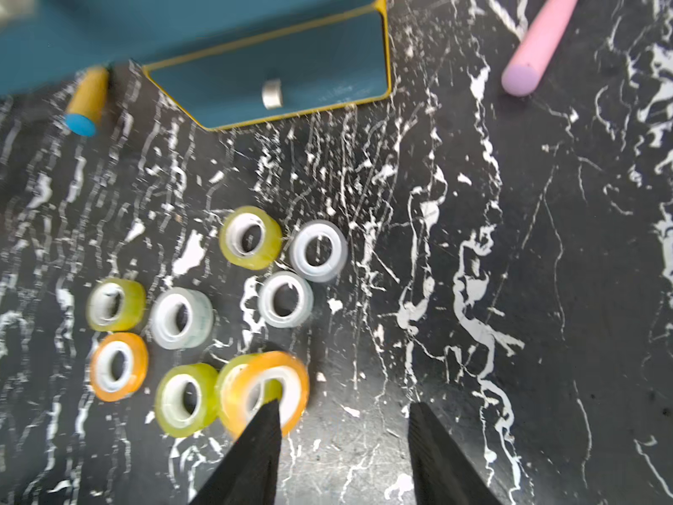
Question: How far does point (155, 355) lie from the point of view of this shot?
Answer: 256 mm

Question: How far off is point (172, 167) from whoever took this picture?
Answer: 301 mm

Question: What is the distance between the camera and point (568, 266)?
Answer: 186 mm

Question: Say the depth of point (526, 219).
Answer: 199 mm

